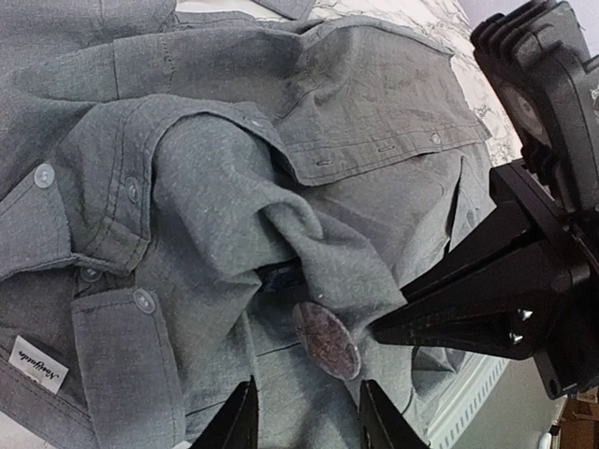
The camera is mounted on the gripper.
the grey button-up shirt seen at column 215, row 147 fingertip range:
8.9 centimeters.
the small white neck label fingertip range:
14.2 centimeters.
